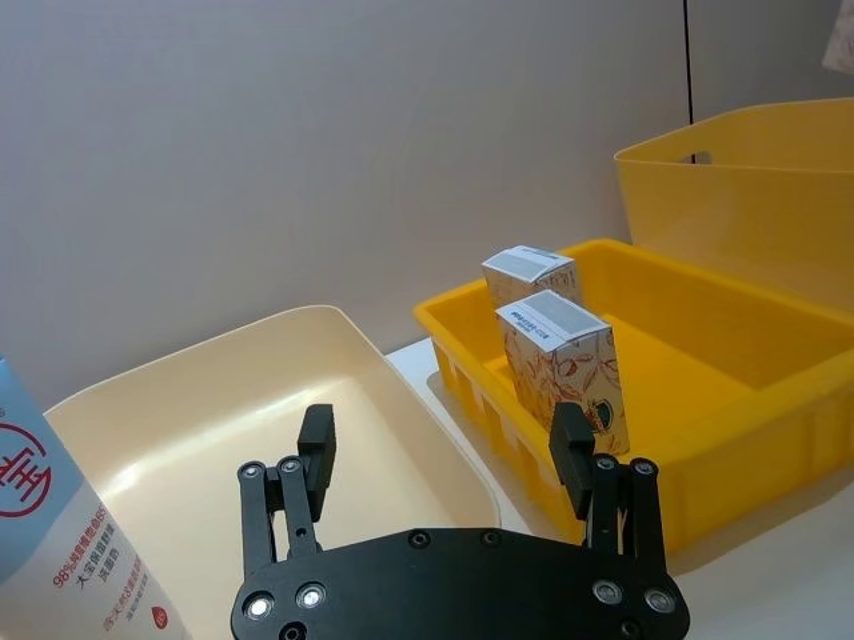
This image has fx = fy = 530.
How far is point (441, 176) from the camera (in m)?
0.482
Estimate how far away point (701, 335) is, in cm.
35.9
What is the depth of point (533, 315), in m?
0.279
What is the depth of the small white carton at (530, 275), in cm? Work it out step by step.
Real size ≈ 6.4 cm
Edges: (485, 278), (576, 272)
Apparent size = √((576 − 485)² + (278 − 272)²) = 91 px
Distance = focal length × real size / apparent size = 530 × 6.4 / 91 = 37.3 cm
